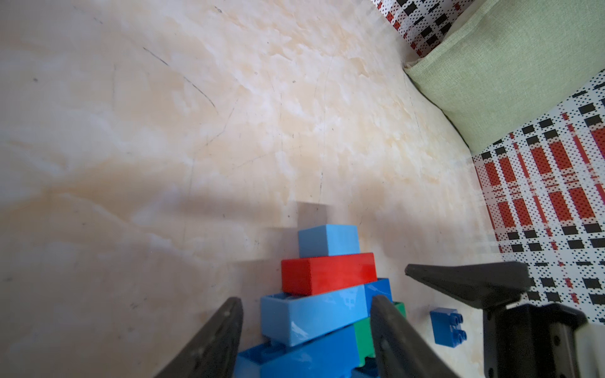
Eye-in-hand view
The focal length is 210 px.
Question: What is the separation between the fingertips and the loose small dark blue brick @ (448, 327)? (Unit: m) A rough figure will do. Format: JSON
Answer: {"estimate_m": 0.23}

